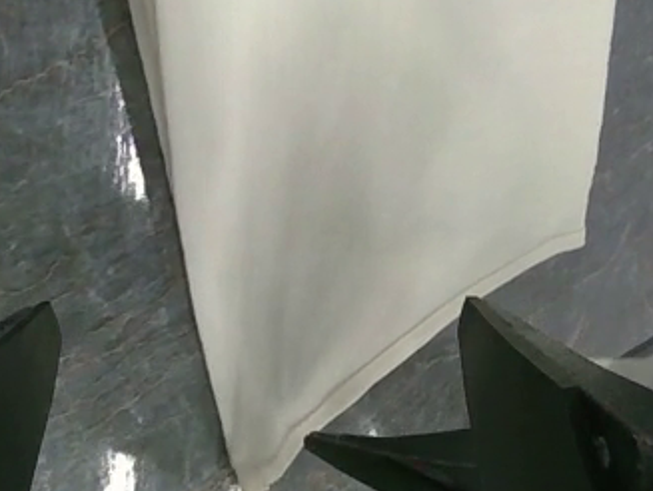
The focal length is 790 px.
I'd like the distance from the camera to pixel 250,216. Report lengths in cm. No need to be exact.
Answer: 27 centimeters
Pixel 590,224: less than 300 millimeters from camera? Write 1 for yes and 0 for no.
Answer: 0
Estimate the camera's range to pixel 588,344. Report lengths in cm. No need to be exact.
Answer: 57 centimeters
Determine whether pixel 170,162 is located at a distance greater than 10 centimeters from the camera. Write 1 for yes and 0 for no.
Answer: 1
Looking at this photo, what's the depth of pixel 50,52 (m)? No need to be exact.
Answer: 0.19 meters
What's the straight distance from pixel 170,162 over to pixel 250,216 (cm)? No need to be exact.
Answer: 4 centimeters
